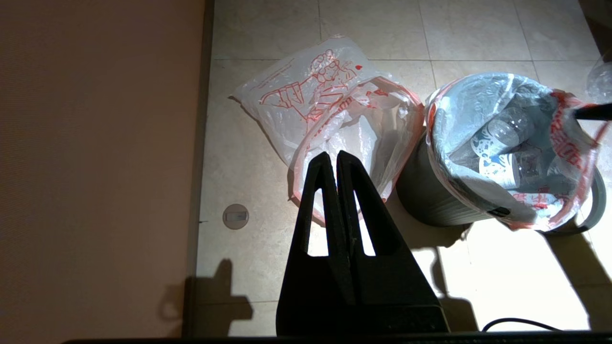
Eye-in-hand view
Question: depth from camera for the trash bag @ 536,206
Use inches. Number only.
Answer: 18.5

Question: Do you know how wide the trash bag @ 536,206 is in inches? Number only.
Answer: 10.2

